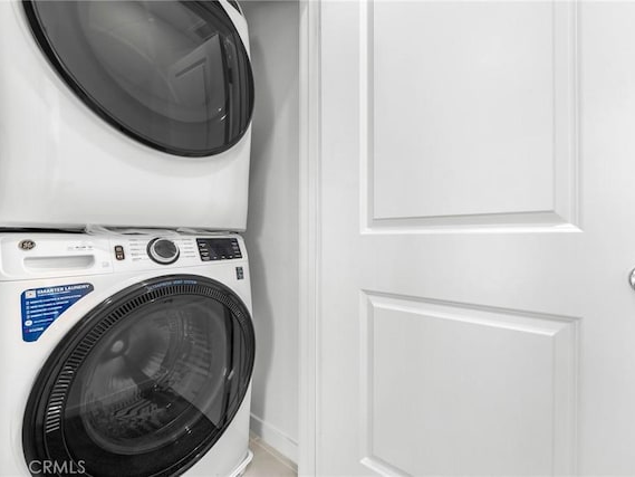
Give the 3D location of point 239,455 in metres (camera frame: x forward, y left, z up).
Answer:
(1.05, 0.27, -0.74)

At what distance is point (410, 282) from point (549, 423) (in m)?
0.40

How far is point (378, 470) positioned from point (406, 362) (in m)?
0.35

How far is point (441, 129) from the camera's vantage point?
0.76 m

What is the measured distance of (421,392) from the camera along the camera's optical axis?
809 mm

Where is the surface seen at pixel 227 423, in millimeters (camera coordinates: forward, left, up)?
(975, 287, -587)

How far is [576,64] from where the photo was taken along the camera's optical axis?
0.60m

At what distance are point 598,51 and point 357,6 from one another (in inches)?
24.2

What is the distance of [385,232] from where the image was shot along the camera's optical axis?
2.84 feet

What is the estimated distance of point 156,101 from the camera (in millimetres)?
807

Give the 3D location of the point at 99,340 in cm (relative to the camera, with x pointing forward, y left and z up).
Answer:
(71, 50, -23)

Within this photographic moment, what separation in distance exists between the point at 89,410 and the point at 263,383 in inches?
26.9

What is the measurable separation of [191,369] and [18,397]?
1.26 ft

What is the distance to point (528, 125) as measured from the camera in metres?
0.65

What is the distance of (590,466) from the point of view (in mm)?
606

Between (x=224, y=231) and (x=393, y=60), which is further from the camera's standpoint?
(x=224, y=231)

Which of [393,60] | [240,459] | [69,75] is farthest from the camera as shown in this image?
[240,459]

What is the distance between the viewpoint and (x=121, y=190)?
772 mm

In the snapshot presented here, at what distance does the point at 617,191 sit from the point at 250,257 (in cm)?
116

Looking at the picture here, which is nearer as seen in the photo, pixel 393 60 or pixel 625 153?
pixel 625 153

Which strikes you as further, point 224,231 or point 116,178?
point 224,231

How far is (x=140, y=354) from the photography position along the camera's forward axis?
837 mm

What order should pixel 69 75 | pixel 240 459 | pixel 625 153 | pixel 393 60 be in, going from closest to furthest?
pixel 625 153 < pixel 69 75 < pixel 393 60 < pixel 240 459
